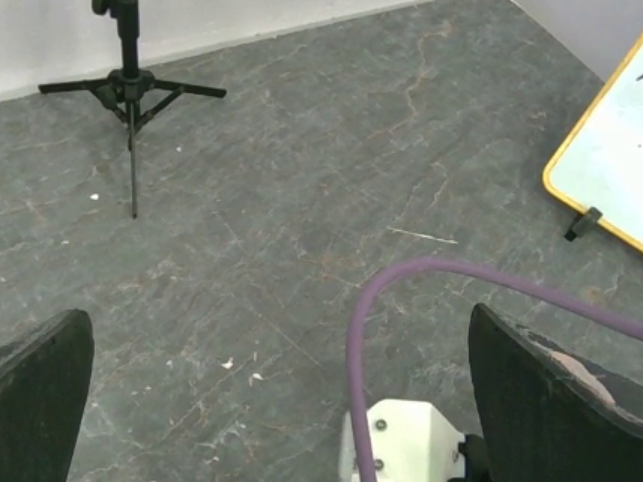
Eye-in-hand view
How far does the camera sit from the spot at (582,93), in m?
Around 0.812 metres.
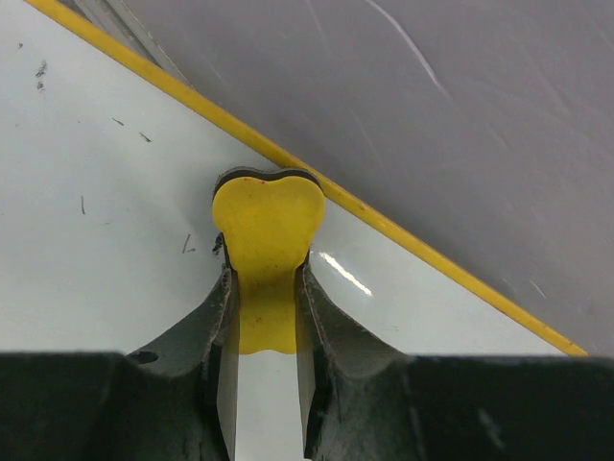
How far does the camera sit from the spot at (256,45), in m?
Around 0.265 metres.
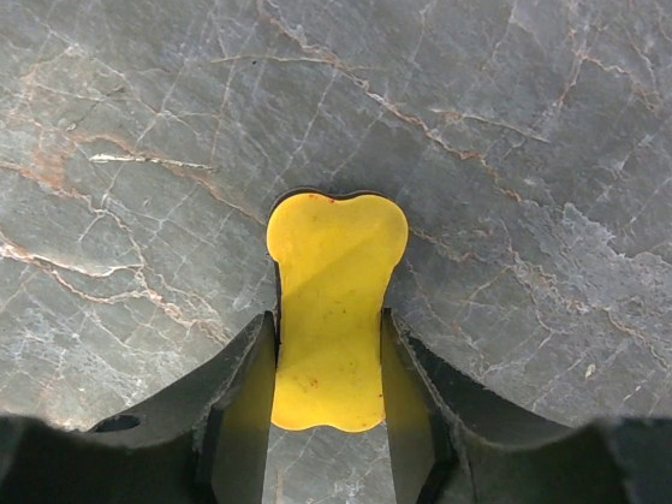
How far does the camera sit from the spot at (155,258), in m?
Around 0.153 metres.
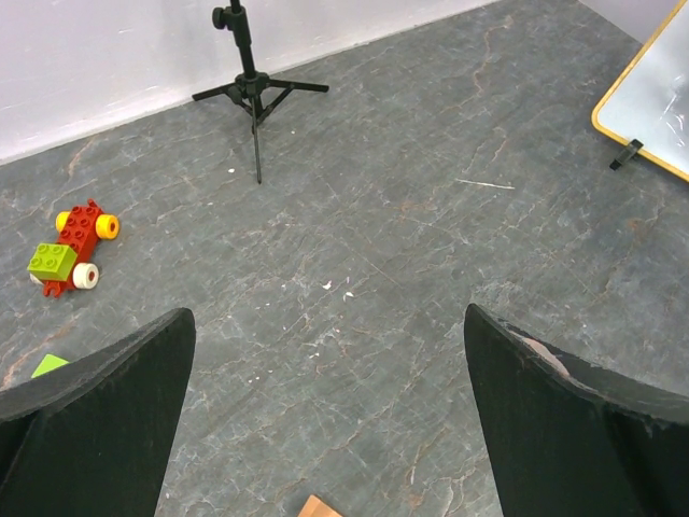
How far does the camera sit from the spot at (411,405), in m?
Around 0.425 metres.
